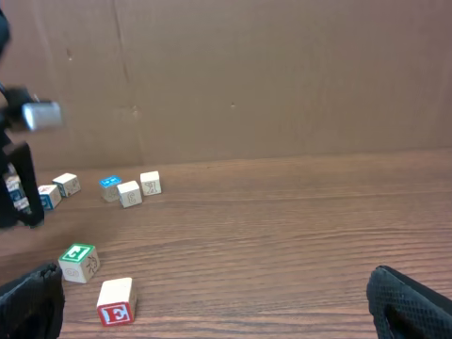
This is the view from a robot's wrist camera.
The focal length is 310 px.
Along the approach direction, how far must the gripper still advance to reach the pale cube at (x=129, y=193), in inches?
Approx. 13.8 in.
Can you confirm the pale cube at (x=129, y=193) lies to the right of the end effector?
no
How big is the gap between the gripper tips and the white-sided cube at (x=79, y=259), in inches?
Roughly 11.8 in.
